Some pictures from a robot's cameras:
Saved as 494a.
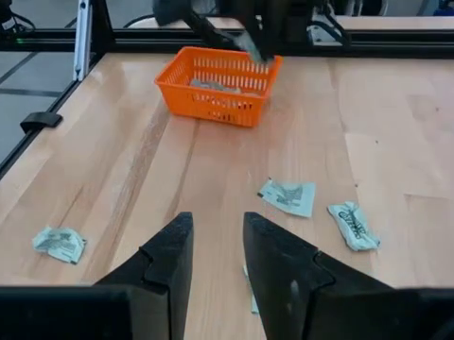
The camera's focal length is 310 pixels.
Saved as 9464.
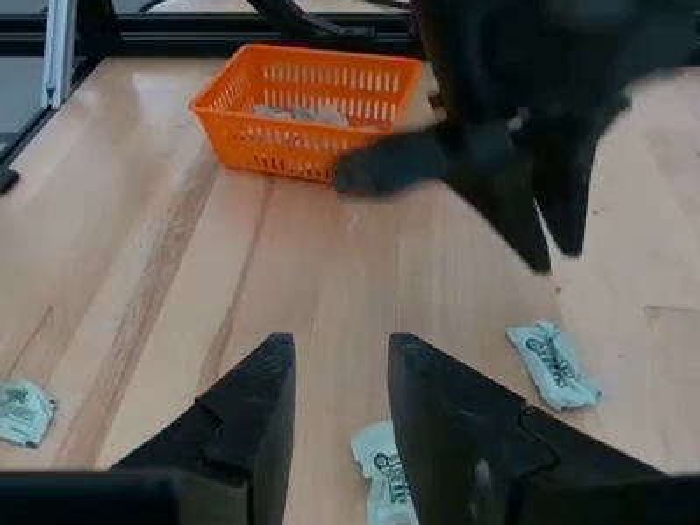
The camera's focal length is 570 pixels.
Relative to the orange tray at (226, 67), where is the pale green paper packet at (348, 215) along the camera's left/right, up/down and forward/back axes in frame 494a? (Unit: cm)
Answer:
9.9 cm right / 20.3 cm down / 16.4 cm back.
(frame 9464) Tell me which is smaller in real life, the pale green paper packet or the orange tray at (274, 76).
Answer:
The pale green paper packet.
